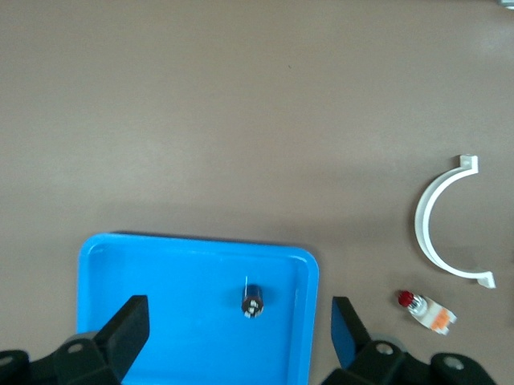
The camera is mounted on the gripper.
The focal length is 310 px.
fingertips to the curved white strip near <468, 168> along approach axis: 28.3 cm
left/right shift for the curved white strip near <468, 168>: right: 30.7 cm
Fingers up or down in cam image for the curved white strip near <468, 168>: up
